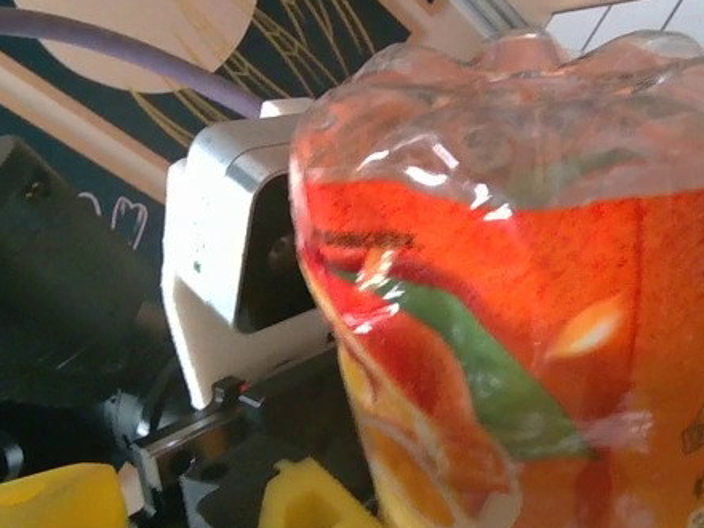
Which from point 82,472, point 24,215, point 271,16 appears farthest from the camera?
point 271,16

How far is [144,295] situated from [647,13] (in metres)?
0.61

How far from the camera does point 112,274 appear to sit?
0.654 ft

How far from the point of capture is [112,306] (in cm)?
19.8

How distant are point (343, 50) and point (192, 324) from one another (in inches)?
26.36

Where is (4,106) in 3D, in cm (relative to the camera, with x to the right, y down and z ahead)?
(-34.5, -15.7, 65.5)

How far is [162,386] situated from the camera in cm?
19.4

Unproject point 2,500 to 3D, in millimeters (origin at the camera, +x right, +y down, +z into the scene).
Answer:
(-43, 29, 82)

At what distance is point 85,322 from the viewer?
0.19 meters

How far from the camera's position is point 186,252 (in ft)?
0.50

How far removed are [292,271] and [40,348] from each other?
9.0 cm

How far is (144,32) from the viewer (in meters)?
0.69

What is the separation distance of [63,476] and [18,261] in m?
0.11

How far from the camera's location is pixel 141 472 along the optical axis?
14.5cm

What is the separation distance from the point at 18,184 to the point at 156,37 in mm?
575

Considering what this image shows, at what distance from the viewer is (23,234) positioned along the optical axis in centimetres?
17.9

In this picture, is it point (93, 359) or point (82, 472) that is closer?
point (82, 472)

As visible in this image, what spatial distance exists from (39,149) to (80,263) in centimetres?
55.1

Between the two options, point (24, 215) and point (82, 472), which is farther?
point (24, 215)

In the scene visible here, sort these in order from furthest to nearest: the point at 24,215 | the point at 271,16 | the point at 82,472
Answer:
the point at 271,16 > the point at 24,215 > the point at 82,472

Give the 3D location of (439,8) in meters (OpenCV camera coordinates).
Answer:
(0.114, -0.330, 0.807)

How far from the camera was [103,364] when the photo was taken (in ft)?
0.66
